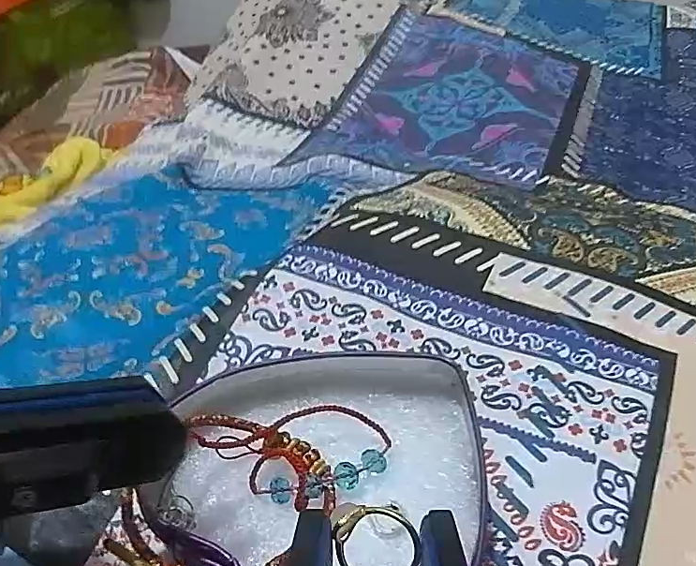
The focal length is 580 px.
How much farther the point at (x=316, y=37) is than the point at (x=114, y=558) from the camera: 15.2in.
